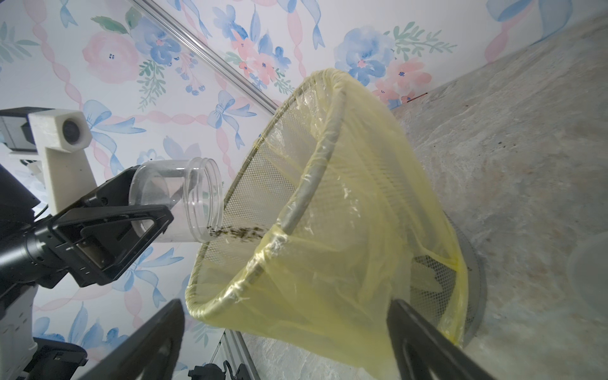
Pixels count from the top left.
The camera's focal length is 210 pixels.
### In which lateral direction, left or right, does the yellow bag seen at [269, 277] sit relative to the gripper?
Left

